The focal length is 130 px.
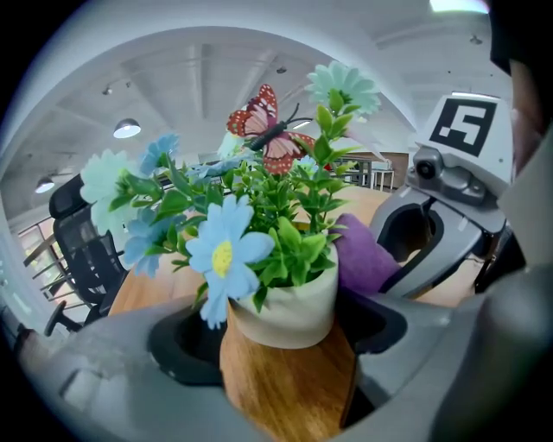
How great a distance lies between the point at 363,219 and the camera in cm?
30.8

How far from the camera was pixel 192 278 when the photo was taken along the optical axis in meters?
0.183
